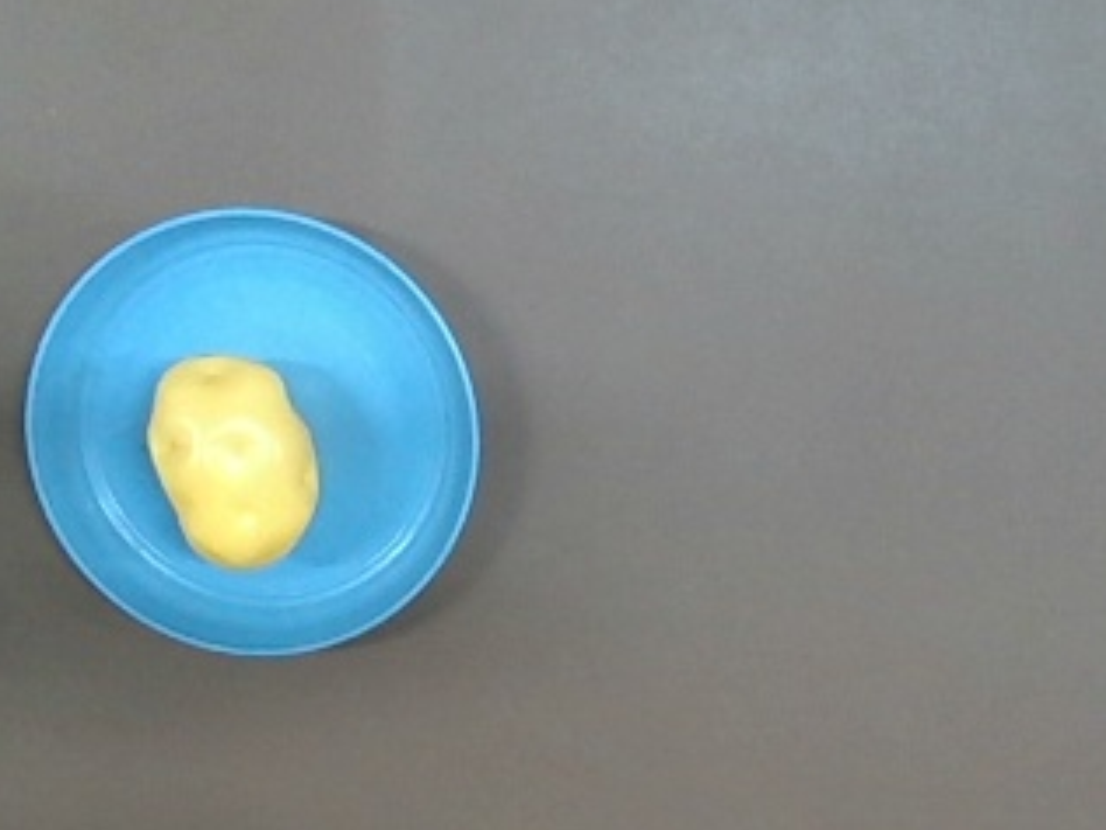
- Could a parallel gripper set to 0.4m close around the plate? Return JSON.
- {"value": true}
